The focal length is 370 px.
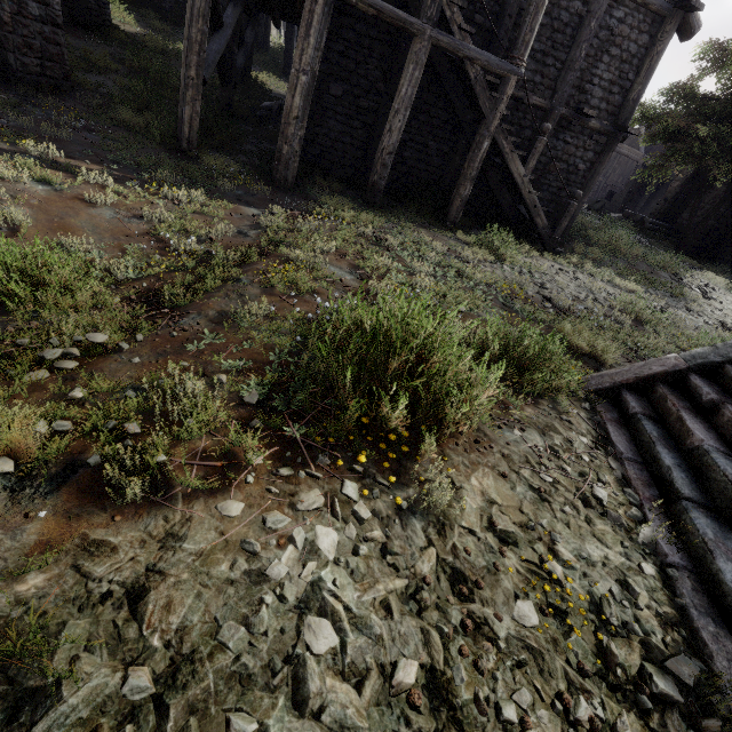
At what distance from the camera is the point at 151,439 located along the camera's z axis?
2.30 metres

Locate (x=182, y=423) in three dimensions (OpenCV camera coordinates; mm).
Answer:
(-1239, 390, 2471)

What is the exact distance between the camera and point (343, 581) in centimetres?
194

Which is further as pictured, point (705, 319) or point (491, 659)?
point (705, 319)

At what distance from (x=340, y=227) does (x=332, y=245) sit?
146 cm

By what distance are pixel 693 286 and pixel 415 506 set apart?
1531cm

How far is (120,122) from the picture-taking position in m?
8.41

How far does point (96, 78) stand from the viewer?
35.0 ft

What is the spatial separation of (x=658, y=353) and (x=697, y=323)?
195 inches

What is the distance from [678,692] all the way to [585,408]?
2.73m

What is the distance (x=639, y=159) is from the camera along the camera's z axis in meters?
35.6

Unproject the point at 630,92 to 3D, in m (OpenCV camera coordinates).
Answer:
(8.08, -8.36, 11.16)

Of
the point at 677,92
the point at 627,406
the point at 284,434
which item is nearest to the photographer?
the point at 284,434

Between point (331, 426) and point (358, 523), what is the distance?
774 millimetres

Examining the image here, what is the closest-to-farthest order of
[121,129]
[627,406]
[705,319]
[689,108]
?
[627,406] → [121,129] → [705,319] → [689,108]

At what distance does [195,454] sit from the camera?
2.30 m

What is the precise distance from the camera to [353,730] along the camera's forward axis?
1.49 m

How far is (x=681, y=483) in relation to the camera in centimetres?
310

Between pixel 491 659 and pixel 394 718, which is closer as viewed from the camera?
pixel 394 718

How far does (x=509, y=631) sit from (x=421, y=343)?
207cm

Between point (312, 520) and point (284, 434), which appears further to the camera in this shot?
point (284, 434)

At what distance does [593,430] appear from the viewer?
3885 millimetres

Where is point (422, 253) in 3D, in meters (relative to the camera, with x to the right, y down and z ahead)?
(1.15, -2.28, 7.41)
